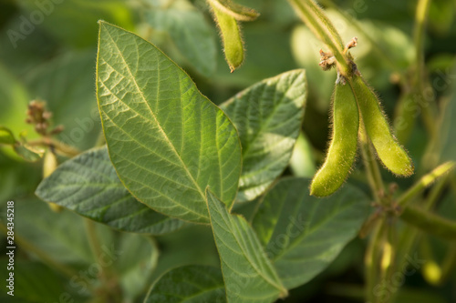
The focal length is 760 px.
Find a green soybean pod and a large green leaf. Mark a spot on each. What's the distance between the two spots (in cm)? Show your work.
Green soybean pod: pixel (338, 143), depth ~ 28.3 cm
Large green leaf: pixel (162, 129), depth ~ 29.4 cm
Offset across the image ~ 6.6 cm
Depth offset = 29.4 - 28.3 = 1.1 cm
Total distance = sqrt(offset across the image**2 + depth offset**2) = sqrt(6.6**2 + 1.1**2) = 6.7 cm
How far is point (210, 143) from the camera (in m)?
0.30
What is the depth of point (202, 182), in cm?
31.1
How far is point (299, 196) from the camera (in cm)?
35.1
